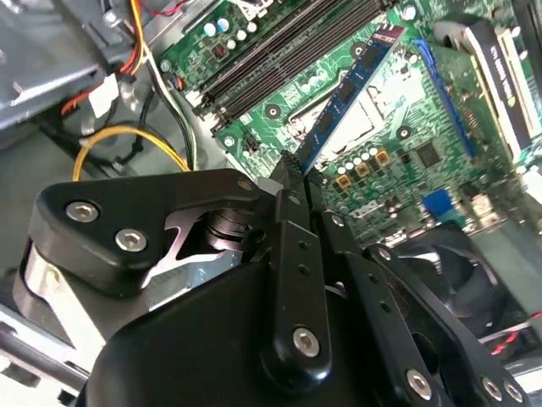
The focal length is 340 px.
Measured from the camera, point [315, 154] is 0.16 m away.
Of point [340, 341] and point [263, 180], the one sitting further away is point [263, 180].
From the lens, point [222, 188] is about 0.11 m away.
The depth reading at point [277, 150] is 0.28 m.
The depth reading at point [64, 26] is 0.16 m.
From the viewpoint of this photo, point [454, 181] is 0.29 m away.
